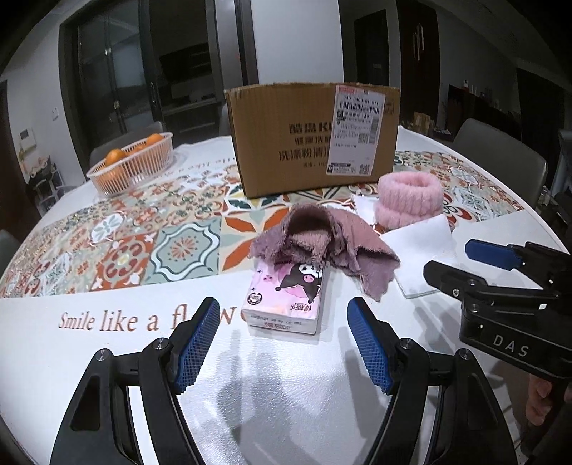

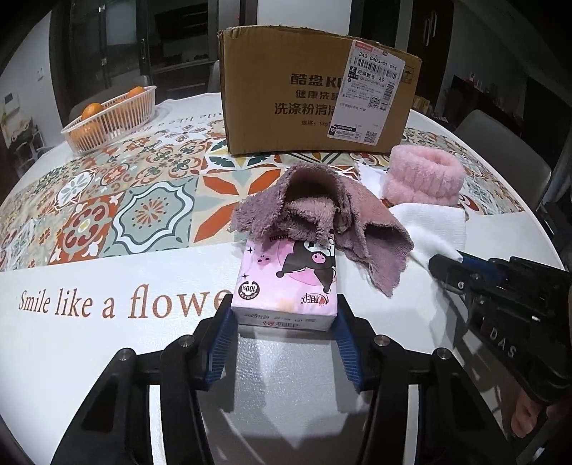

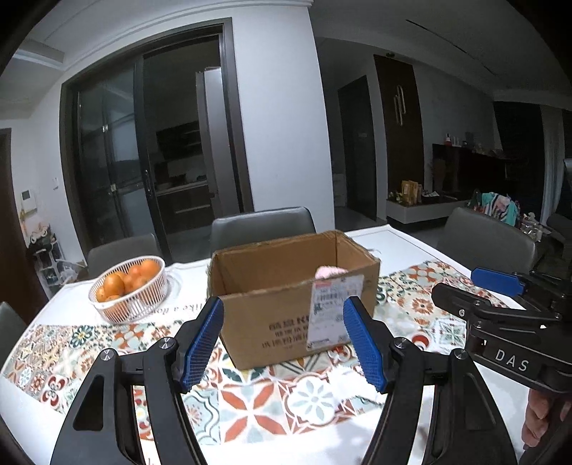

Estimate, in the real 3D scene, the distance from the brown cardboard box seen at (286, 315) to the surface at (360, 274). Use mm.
About 110 mm

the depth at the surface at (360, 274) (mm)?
About 275 mm

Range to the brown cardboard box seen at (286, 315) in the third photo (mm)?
About 274 mm

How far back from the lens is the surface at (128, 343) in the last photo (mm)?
About 354 mm

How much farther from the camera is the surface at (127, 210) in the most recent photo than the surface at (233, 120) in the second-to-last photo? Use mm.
1215 mm

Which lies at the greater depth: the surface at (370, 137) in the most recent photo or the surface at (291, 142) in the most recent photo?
The surface at (370, 137) in the most recent photo

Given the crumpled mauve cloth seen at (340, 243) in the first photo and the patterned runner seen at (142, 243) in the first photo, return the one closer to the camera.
The crumpled mauve cloth

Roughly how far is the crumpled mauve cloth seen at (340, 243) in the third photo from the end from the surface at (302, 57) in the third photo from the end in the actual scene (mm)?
About 1500 mm

